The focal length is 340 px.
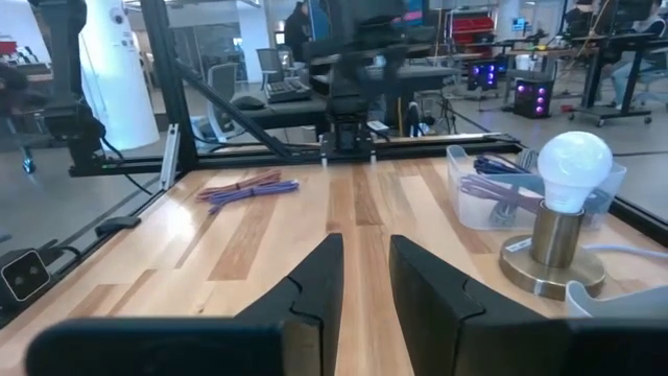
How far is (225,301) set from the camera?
0.358 meters

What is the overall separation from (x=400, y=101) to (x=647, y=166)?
93.97 inches

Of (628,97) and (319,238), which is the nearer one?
(319,238)

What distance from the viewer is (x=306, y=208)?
0.552 meters

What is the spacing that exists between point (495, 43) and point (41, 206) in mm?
5207

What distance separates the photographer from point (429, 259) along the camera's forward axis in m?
0.086

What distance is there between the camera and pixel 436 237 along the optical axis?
0.447 metres

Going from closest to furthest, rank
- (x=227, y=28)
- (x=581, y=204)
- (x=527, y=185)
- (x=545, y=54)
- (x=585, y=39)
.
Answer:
(x=581, y=204) → (x=527, y=185) → (x=585, y=39) → (x=545, y=54) → (x=227, y=28)

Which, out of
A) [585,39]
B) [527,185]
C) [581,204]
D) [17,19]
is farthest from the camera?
[585,39]

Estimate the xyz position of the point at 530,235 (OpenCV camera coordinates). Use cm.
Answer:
(23.1, 5.4, 39.9)

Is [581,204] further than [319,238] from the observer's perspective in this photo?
No

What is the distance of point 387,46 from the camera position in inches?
17.84

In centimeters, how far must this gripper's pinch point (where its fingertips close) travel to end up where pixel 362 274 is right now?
28.9

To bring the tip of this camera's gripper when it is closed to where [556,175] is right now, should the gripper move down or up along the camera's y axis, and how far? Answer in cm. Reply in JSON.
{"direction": "up", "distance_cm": 3.1}

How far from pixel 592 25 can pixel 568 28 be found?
16.27 inches

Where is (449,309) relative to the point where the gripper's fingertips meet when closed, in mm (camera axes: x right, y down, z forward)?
(11, 4, -45)

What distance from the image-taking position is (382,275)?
0.383 m

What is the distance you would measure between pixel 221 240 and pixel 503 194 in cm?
37.5

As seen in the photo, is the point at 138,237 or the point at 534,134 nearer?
the point at 138,237

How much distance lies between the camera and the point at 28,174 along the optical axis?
3.298 meters

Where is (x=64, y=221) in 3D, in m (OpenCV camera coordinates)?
(-1.860, 0.224, 2.337)

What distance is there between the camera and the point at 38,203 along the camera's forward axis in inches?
104.78

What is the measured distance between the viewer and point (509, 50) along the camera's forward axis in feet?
14.685

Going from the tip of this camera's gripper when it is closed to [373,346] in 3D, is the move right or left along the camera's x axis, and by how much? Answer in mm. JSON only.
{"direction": "right", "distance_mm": 23}

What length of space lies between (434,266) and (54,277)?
484mm

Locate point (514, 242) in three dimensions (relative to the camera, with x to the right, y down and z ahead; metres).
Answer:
(0.207, 0.061, 0.391)

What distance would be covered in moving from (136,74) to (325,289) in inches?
189.96
